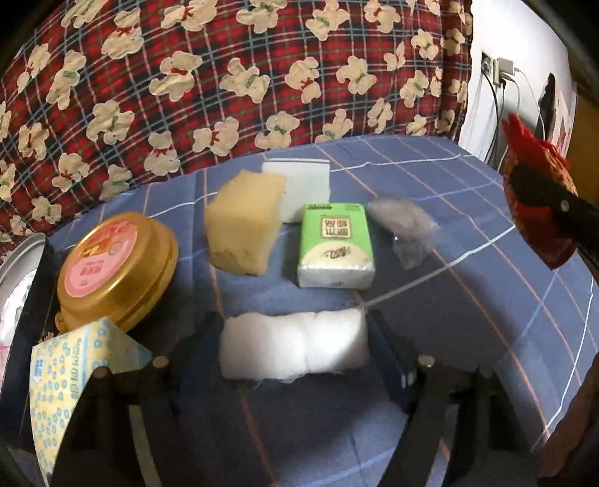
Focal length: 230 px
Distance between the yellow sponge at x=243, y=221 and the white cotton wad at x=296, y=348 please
78 millimetres
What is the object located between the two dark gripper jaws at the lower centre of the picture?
It is a soft white roll that resembles cotton wadding.
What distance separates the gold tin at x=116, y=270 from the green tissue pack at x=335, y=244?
144 millimetres
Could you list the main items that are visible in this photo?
The visible items include a gold round container with a pink label, a yellow sponge-like block, a white square object, a green and white packet, a crumpled clear plastic bag, a white fluffy roll, a patterned yellow and blue packet, a red packet and dark gripper jaws.
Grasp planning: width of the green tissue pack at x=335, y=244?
49 millimetres
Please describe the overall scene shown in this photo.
Several small household items rest on a surface covered with blue checked cloth, with dark gripper jaws reaching in from the bottom of the frame. Behind the surface hangs or stands a red plaid fabric printed with teddy bears, and a white wall with cables is visible at the upper right.
